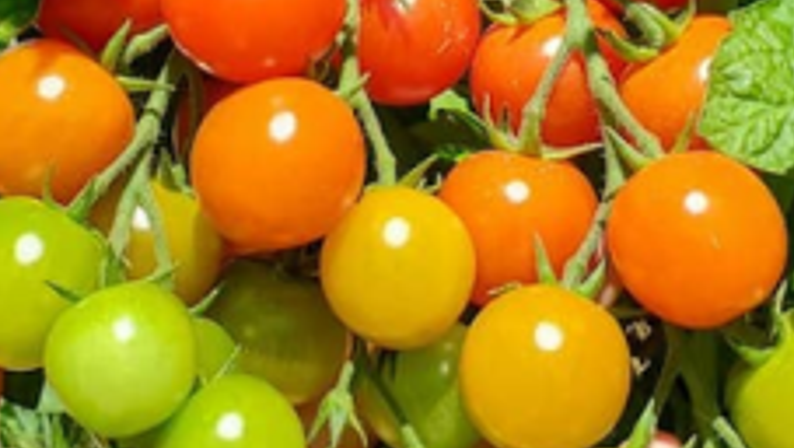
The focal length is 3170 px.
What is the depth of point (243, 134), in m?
0.48
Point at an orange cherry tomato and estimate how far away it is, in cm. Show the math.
Location: (697, 239)
Edge pixels: (617, 197), (778, 281)
Apparent size = sqrt((778 - 617)^2 + (281 - 197)^2) = 182 px
Physical size ≈ 2.7 cm
Distance = focal length * physical size / apparent size = 3170 * 2.7 / 182 = 47.0 cm
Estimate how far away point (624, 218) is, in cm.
48.4
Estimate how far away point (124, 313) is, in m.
0.47
